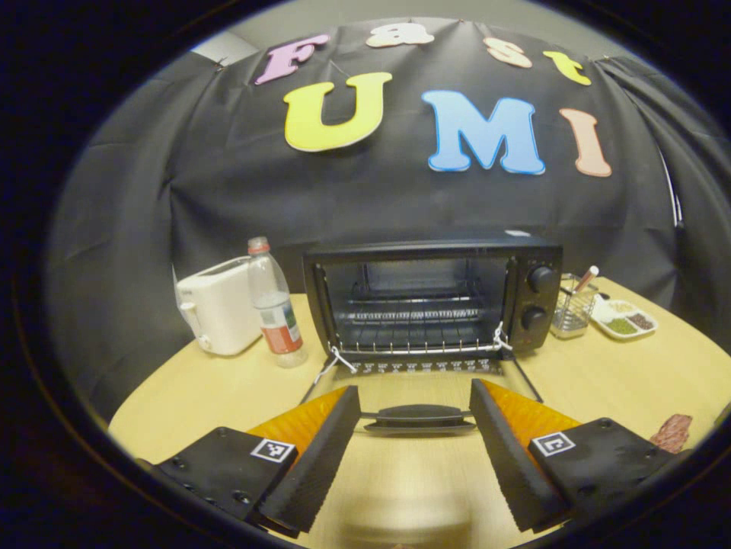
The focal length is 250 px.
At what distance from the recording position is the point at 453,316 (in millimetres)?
400

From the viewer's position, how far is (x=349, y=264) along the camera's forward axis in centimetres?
29.7

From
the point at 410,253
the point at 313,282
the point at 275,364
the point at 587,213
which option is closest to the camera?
the point at 410,253

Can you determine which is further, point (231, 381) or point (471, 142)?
point (471, 142)

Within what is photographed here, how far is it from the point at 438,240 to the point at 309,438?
0.865ft

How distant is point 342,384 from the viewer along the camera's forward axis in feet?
1.05

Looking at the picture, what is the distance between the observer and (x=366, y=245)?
294 millimetres

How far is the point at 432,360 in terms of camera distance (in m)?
0.33

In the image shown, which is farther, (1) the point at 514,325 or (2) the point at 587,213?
(2) the point at 587,213

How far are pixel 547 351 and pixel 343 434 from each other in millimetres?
367

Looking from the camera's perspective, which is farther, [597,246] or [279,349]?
[597,246]

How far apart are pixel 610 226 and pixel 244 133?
1.27 meters

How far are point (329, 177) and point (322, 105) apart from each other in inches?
11.13

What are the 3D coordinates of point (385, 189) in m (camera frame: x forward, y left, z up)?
(0.595, -0.046, 0.249)

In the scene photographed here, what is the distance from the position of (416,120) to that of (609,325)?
718 millimetres

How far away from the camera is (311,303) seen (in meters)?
0.34

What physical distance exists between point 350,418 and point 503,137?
75.3cm

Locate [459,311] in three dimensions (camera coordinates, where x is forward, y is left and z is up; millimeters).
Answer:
(398, -163, -74)

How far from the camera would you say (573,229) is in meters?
0.53

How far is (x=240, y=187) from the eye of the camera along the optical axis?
25.05 inches

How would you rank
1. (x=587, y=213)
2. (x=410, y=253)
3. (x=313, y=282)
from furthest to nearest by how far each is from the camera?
(x=587, y=213) > (x=313, y=282) > (x=410, y=253)

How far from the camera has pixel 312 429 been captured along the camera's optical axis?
0.09 meters

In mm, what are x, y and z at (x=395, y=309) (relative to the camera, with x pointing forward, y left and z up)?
(437, -54, -72)
